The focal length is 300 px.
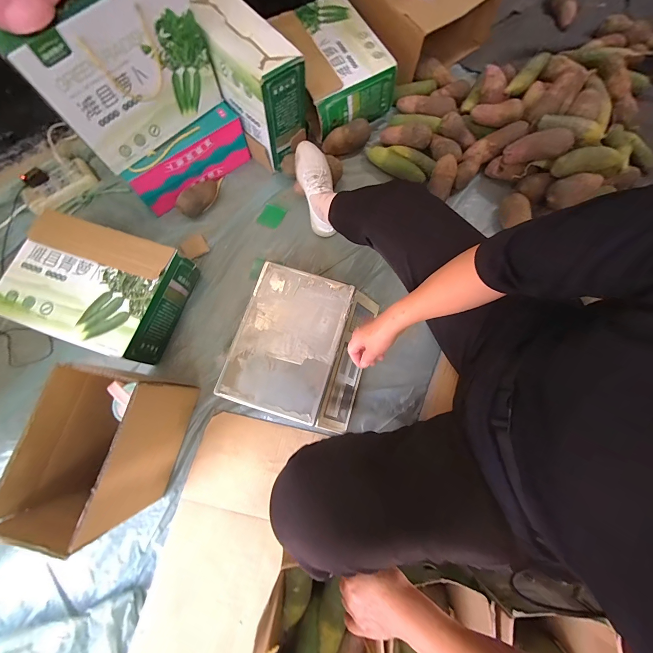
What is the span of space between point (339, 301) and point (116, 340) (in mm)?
493

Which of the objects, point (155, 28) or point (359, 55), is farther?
point (359, 55)

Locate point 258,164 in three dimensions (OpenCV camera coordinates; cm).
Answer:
(-21.3, -50.6, 92.6)

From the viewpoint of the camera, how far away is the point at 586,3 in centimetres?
110.9

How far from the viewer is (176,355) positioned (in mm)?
766

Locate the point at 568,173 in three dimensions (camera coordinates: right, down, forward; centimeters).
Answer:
(63.8, -40.4, 78.1)

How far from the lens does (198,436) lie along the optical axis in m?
0.710

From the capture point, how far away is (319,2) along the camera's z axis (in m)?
0.911

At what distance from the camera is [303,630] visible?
56.5 cm

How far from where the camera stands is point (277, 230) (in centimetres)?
86.6

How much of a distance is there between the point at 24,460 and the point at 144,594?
0.409 meters

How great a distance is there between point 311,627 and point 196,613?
262mm

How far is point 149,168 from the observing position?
756 mm

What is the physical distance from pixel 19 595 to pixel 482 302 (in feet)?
3.668

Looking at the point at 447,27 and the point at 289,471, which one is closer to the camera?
the point at 289,471

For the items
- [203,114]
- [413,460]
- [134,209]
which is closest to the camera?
[413,460]

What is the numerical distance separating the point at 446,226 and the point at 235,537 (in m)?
0.772

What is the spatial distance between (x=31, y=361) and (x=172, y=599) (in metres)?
0.664

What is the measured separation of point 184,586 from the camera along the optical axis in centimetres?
64.0

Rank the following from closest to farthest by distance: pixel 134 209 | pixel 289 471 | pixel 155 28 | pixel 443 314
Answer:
pixel 289 471
pixel 443 314
pixel 155 28
pixel 134 209

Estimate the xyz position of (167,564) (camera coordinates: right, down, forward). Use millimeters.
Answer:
(-350, 525, 652)

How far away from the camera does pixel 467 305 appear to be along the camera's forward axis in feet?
1.376

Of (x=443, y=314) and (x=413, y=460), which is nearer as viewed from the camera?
(x=413, y=460)
